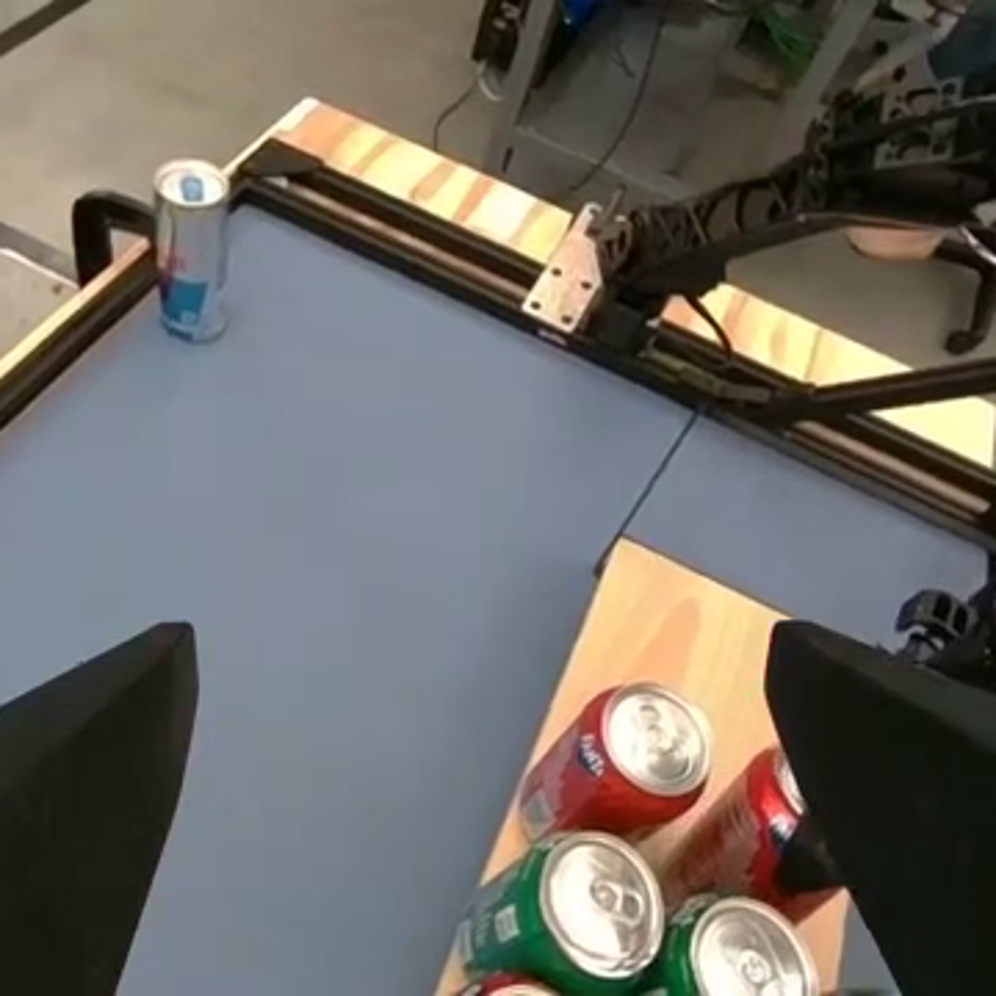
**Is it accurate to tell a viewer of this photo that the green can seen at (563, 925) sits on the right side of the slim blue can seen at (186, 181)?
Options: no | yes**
yes

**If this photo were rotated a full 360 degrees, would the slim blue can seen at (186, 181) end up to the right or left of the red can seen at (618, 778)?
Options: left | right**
left

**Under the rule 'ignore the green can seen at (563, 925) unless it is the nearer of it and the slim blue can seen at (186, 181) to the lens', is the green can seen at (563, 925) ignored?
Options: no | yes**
no

